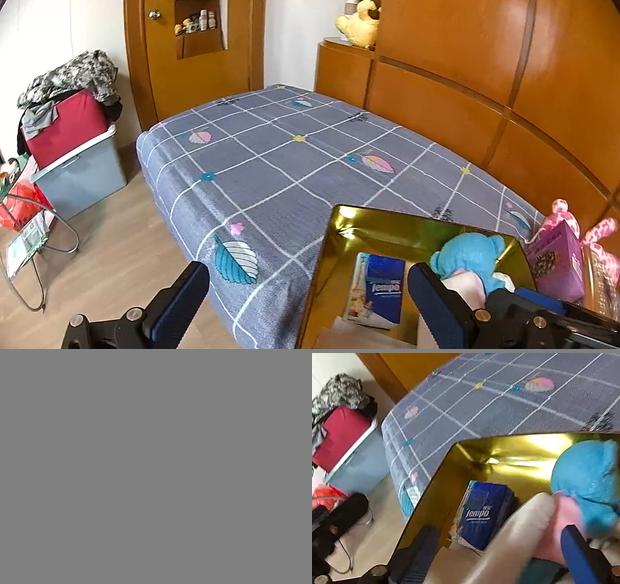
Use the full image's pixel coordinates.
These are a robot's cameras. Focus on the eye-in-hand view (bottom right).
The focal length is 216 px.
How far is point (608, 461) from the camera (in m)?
0.137
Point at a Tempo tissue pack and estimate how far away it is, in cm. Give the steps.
Pixel: (484, 510)
Opposite edges: (470, 548), (497, 483)
Size in pixels = √((497 - 470)² + (548 - 483)²) = 70 px
Real size ≈ 7.3 cm
Depth = focal length · real size / size in pixels = 216 · 7.3 / 70 = 22.5 cm
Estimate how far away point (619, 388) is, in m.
0.283
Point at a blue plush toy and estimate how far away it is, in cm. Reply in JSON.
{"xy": [587, 483], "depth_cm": 14.8}
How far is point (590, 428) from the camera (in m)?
0.264
